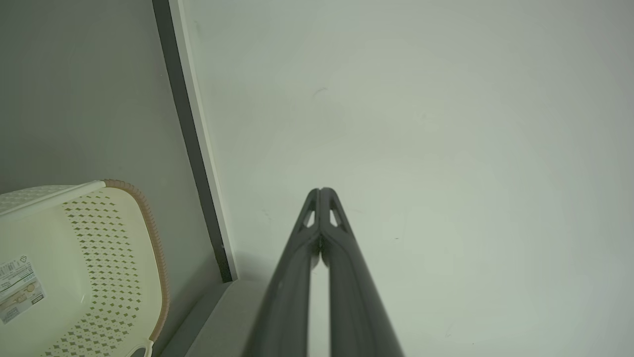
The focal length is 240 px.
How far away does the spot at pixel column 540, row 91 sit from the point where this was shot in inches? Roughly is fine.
17 inches
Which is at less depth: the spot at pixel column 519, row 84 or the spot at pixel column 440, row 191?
The spot at pixel column 519, row 84
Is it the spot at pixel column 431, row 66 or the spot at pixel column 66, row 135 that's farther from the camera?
The spot at pixel column 431, row 66
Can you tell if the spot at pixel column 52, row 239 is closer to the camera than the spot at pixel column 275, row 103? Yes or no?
Yes
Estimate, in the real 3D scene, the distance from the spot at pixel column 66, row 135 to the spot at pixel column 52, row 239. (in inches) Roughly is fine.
6 inches
